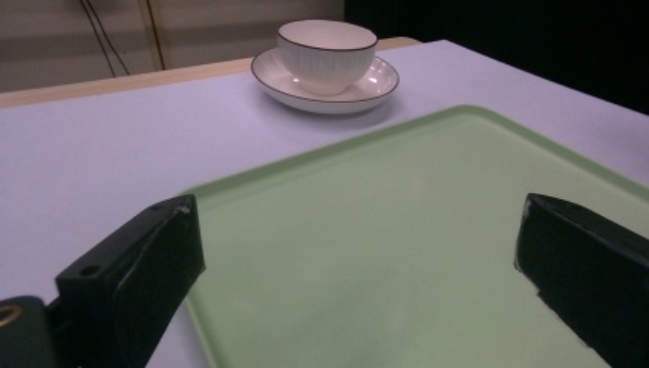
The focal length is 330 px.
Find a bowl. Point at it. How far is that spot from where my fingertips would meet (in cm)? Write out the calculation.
Where the fingertips would meet: pixel (354, 203), depth ≈ 11.2 cm
Bowl: pixel (328, 37), depth ≈ 41.9 cm
Forward = object depth - fingertip depth = 41.9 - 11.2 = 30.7 cm
Right of the fingertips ≈ -0.4 cm
Down from the fingertips ≈ -19.1 cm
Straight-line distance = sqrt(forward^2 + right^2 + down^2) = sqrt(30.7^2 + (-0.4)^2 + (-19.1)^2) = 36.2 cm
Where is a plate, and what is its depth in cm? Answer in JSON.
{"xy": [299, 100], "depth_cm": 34.5}
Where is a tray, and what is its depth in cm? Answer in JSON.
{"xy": [362, 276], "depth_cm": 21.3}
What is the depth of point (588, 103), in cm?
46.8
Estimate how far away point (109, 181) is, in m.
0.26
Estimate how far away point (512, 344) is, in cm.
18.8
